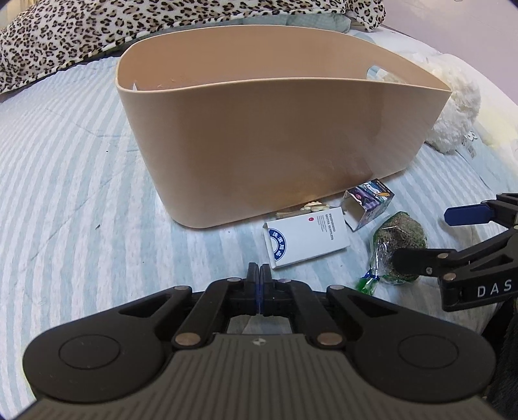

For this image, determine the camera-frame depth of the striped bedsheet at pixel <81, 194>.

approx. 18.8 cm

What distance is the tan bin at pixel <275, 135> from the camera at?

approx. 12.4 cm

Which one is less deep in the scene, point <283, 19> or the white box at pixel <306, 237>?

the white box at pixel <306, 237>

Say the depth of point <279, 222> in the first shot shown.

approx. 16.2 cm

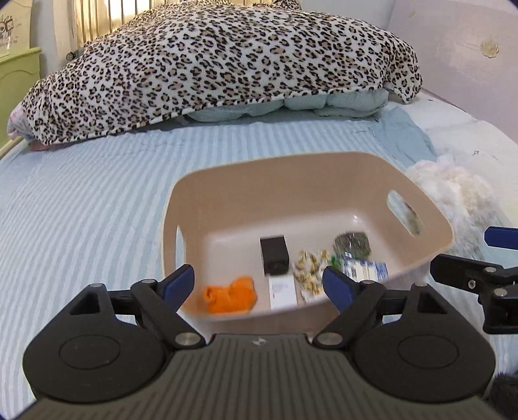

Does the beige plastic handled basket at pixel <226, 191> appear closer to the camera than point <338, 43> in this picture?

yes

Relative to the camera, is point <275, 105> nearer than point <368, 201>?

no

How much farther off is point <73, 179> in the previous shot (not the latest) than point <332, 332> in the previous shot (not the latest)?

approx. 13.5 cm

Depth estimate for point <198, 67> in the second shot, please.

approx. 55.1 cm

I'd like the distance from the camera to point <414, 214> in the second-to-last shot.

approx. 21.3 cm

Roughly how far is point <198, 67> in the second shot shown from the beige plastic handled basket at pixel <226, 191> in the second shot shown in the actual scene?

approx. 44.0 cm

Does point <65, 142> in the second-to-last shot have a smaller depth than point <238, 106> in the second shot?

yes

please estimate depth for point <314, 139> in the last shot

approx. 59.8 cm

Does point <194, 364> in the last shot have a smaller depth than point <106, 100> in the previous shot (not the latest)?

yes

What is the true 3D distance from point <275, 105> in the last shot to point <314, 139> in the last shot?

approx. 20.4 cm

